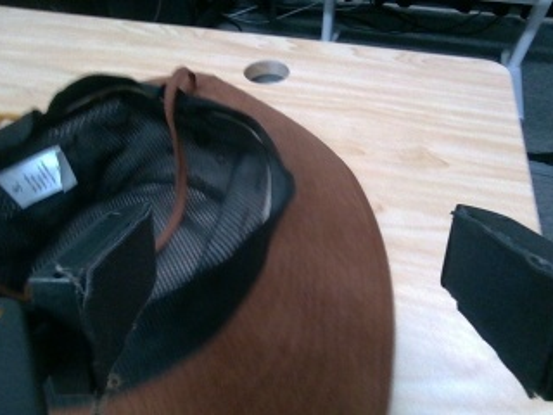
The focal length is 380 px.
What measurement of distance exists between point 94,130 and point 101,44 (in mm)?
285

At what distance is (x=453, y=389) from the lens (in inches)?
7.90

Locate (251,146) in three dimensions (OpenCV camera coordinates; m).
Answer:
(-0.016, -0.040, 0.243)

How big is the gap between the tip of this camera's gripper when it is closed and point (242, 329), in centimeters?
11.5

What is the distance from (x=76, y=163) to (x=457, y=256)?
243mm

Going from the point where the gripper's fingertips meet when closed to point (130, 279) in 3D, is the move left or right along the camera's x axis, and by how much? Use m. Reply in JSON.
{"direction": "left", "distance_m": 0.036}

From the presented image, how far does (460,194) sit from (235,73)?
10.27 inches

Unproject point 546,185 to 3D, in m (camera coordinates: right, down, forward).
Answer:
(0.779, -0.062, 1.106)

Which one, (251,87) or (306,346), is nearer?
(306,346)

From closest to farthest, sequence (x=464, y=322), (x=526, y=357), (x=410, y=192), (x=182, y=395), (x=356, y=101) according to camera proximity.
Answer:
(x=526, y=357) → (x=182, y=395) → (x=464, y=322) → (x=410, y=192) → (x=356, y=101)

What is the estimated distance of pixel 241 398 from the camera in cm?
18.9

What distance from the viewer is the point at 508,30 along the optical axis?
170.9 cm

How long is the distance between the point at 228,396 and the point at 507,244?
160 mm

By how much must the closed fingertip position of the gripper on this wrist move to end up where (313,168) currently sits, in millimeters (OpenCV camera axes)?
(25, -38, 192)

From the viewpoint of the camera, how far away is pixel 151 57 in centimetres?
43.9

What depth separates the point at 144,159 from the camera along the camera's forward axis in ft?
0.90

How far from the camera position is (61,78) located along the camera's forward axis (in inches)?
16.34

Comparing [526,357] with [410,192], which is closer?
[526,357]

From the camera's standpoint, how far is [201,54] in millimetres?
443

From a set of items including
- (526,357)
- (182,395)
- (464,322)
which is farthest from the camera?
(464,322)

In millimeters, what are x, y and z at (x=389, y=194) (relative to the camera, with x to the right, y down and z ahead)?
(87, -10, 292)

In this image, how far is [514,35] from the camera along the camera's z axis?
1.68 m

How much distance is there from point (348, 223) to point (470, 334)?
10.1 cm

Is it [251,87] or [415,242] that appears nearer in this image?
[415,242]

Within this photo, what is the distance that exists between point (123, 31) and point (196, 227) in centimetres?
36.6

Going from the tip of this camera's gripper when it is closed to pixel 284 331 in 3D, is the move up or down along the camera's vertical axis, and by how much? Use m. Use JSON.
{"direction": "down", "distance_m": 0.063}

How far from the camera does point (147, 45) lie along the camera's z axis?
1.513ft
